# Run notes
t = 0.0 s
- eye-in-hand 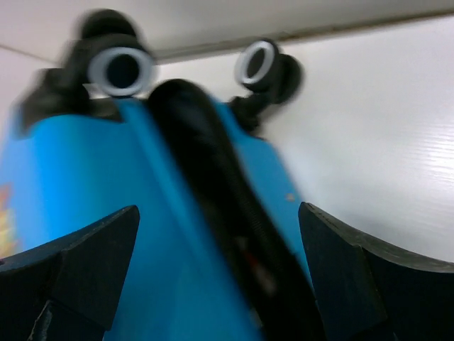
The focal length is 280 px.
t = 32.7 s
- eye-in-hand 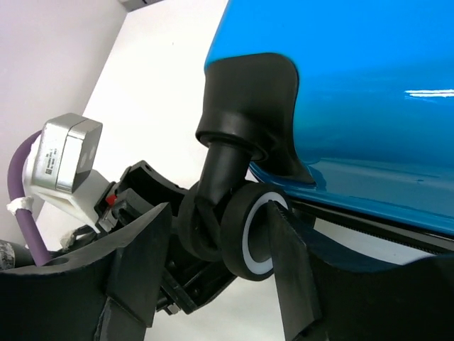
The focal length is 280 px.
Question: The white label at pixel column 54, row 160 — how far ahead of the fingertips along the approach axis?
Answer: 37 mm

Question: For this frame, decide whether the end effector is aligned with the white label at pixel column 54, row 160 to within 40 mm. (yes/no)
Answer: No

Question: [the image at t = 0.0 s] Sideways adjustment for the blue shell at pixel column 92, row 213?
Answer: Left: 66 mm

